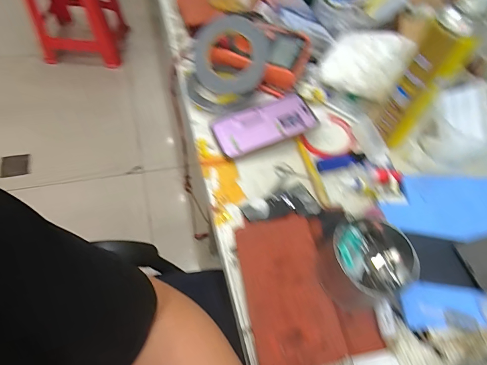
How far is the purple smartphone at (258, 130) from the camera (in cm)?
50.8
